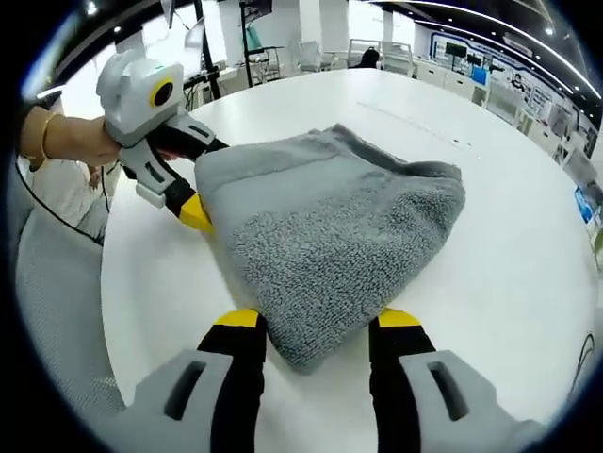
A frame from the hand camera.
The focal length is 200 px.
[request] Is the gap between the camera and the surface at column 261, row 306 smaller than 20 cm? Write 1 for yes and 0 for no.
[reply] 1
[request] Is the surface at column 151, row 269 nearer to the point the photo was taken from than the surface at column 460, row 331? Write 1 for yes and 0 for no.
[reply] 0
[request] ok so the surface at column 275, row 364 and the surface at column 289, row 351, which one is further away from the camera in this shot
[reply] surface at column 275, row 364
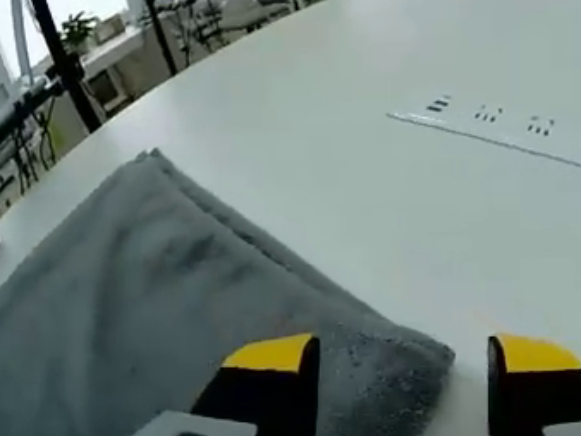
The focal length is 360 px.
[request] Is the gap between the camera and the surface at column 103, row 141 smaller than 80 cm? Write 1 for yes and 0 for no.
[reply] 1
[request] Is the surface at column 281, row 4 nearer to the point the photo was taken from than the surface at column 449, row 163? Write 1 for yes and 0 for no.
[reply] 0
[request] ok so the surface at column 523, row 306 and the surface at column 427, row 189, which one is further away from the camera in this shot
[reply] surface at column 427, row 189
